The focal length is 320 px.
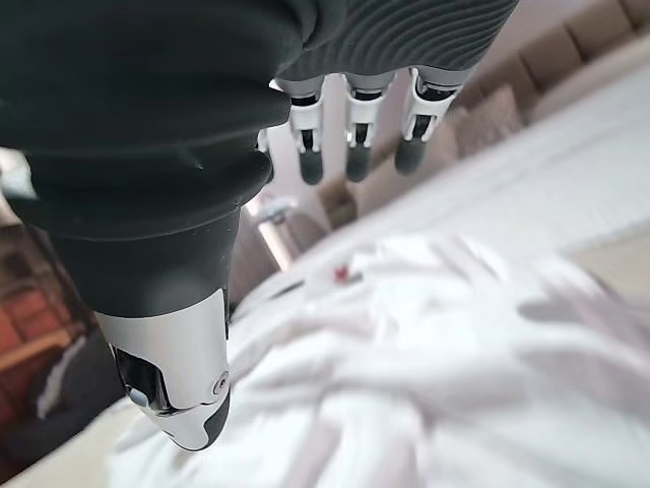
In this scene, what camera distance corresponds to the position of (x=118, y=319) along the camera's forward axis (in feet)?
0.21

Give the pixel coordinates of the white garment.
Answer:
[406,357]

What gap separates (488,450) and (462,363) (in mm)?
46

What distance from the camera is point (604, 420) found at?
0.344 feet

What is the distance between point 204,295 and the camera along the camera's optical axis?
6.7 cm

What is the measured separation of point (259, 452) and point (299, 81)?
200 millimetres

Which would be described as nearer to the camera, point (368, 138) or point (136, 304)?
point (136, 304)

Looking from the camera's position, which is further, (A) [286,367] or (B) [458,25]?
(A) [286,367]

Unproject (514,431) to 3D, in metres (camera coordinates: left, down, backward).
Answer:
(-0.075, 0.064, -0.118)

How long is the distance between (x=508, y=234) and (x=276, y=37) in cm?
43.0

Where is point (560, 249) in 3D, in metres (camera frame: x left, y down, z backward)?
(-0.223, -0.008, -0.286)

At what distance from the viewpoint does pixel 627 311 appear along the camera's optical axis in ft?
0.48

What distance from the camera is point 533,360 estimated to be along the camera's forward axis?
0.456ft

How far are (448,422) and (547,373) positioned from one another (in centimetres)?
4.5

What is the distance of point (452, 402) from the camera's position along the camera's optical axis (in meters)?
0.14

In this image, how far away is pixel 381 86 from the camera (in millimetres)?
120

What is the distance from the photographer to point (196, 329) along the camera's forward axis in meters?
0.07

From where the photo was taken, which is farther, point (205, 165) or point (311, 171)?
point (311, 171)
